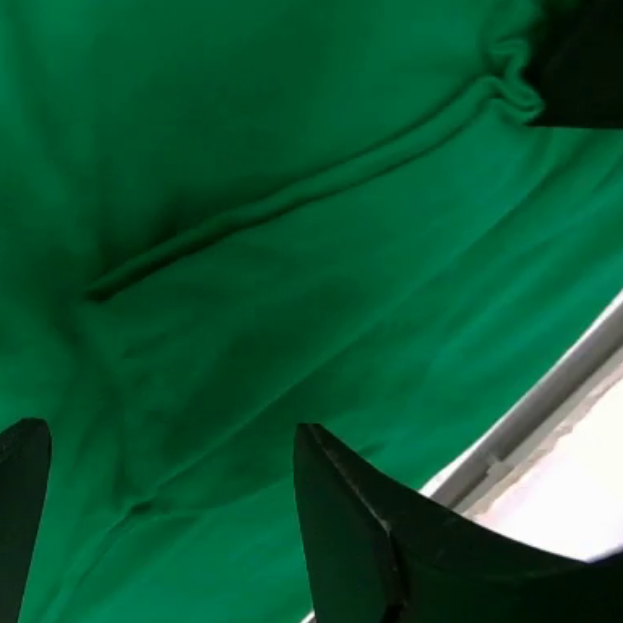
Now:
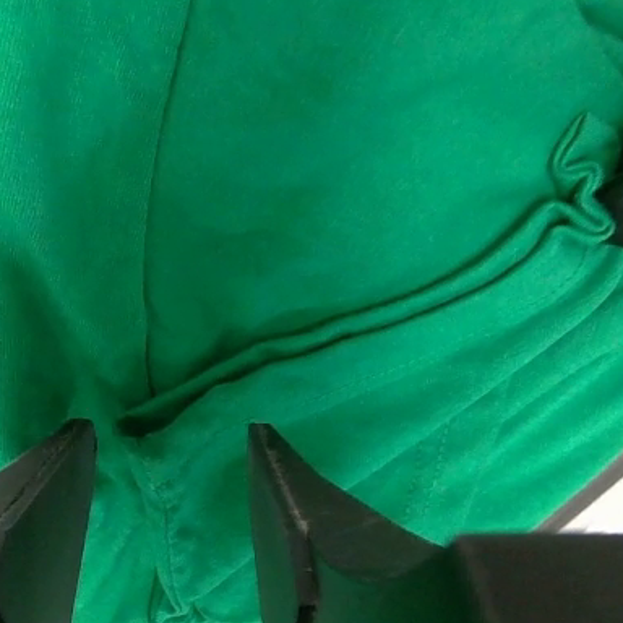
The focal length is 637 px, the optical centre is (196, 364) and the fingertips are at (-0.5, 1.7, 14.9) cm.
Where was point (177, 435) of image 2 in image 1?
[142, 305]
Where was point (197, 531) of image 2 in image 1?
[165, 415]
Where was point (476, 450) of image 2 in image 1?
[430, 332]
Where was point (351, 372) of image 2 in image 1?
[313, 239]
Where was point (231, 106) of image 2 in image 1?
out of view
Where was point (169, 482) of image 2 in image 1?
[135, 360]
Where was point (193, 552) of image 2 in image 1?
[161, 437]
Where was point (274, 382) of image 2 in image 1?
[239, 251]
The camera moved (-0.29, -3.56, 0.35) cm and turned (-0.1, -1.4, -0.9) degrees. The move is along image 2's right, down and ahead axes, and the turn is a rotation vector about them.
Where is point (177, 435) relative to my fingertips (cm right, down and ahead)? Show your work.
Match in image 1: (142, 305)
Lens distortion: small
Corrected for the turn = (142, 305) rotated by (0.1, 1.4, 0.9) degrees = (159, 303)
Shift in y = 303 - 435 = -132 px
Pixels from centre = 303 - 364 = -61 px
Depth = (focal length × move down - pixels from centre × move ahead) / shift = (637 × (-3.56) - (-61) × 0.35) / (-132) = (-2267.72 - (-21.35)) / (-132) = -2246.37 / (-132) = 17.0 cm
Right of the camera = (x - centre x) × depth / focal length = (177 - 196) × 17.0 / 637 = -0.5 cm
Down from the camera = (y - centre y) × depth / focal length = (435 - 364) × 17.0 / 637 = 1.9 cm
From the fingertips = (right, down, depth) - fingertips = (-0.5, 1.9, 17.0) - (-0.5, 1.7, 14.9) = (0.0, 0.2, 2.1) cm
Is that point where the fingertips would close? maybe
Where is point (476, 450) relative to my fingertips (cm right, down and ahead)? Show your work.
Match in image 1: (430, 332)
Lens distortion: small
Corrected for the turn = (430, 332) rotated by (0.1, 1.4, 0.9) degrees = (448, 334)
Shift in y = 334 - 450 = -116 px
Pixels from centre = 334 - 364 = -30 px
Depth = (focal length × move down - pixels from centre × move ahead) / shift = (637 × (-3.56) - (-30) × 0.35) / (-116) = (-2267.72 - (-10.5)) / (-116) = -2257.22 / (-116) = 19.5 cm
Right of the camera = (x - centre x) × depth / focal length = (476 - 196) × 19.5 / 637 = 8.6 cm
Down from the camera = (y - centre y) × depth / focal length = (450 - 364) × 19.5 / 637 = 2.6 cm
From the fingertips = (right, down, depth) - fingertips = (8.6, 2.6, 19.5) - (-0.5, 1.7, 14.9) = (9.1, 0.9, 4.6) cm
Is that point where the fingertips would close? no
